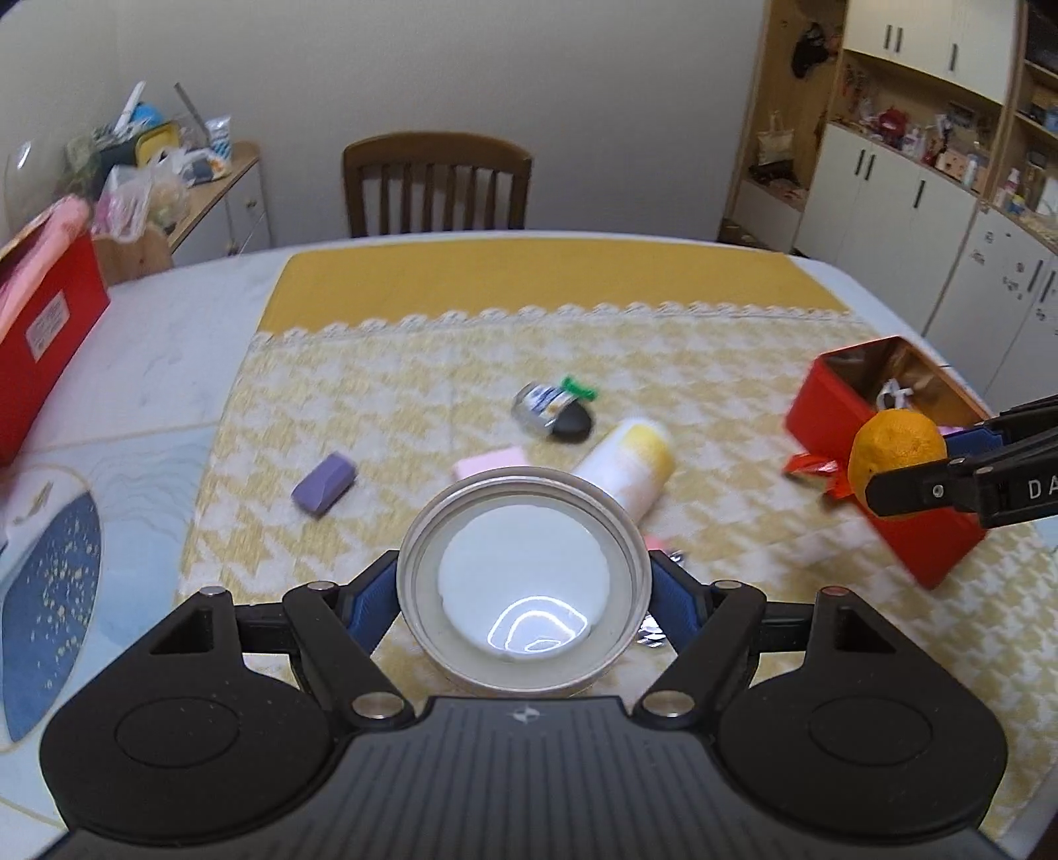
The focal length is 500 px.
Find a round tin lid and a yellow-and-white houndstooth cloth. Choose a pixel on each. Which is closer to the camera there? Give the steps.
Round tin lid: at (523, 571), depth ≈ 14.1 cm
Yellow-and-white houndstooth cloth: at (416, 395), depth ≈ 34.1 cm
Comparison: 14.1 < 34.1
Closer: round tin lid
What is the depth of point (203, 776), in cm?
3.8
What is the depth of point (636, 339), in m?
0.415
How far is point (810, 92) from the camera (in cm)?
208.5
